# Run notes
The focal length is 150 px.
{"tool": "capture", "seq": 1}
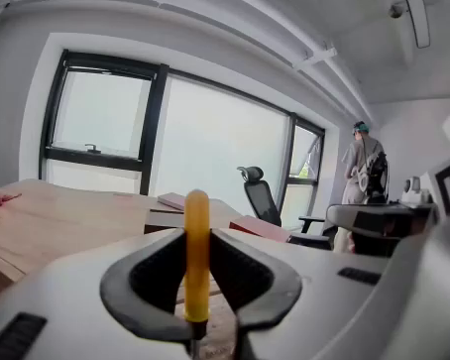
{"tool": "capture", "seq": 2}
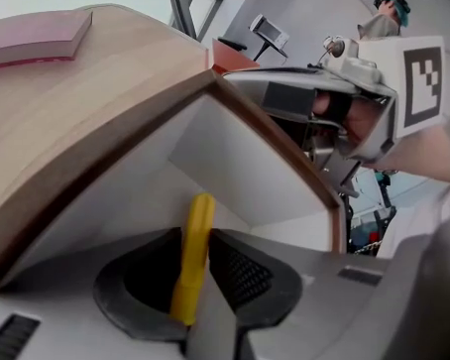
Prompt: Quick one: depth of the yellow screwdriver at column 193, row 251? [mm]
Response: 105

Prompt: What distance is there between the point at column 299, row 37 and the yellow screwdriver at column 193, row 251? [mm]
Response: 2656

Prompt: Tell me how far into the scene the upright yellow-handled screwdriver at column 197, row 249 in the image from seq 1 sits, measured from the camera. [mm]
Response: 103

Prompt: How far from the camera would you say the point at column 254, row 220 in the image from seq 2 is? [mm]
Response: 150

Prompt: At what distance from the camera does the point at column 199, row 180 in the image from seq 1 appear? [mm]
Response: 1472

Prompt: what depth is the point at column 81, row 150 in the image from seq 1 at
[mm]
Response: 864

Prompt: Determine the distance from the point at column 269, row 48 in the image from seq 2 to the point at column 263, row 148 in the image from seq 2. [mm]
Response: 2606

